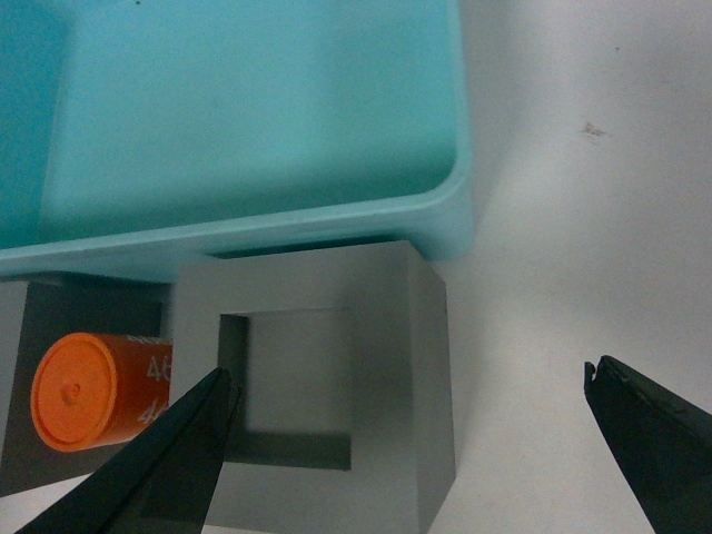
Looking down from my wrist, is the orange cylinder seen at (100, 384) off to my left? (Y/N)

Y

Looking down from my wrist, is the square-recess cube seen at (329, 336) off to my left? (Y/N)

Y

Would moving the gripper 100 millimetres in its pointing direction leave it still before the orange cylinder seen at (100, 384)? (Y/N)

N

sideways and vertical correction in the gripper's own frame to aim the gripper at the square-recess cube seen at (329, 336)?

0.7 inches to the left / 1.0 inches down

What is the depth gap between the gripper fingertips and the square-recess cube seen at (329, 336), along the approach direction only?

1.8 inches

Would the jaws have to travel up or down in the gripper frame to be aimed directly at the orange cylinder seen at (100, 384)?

down

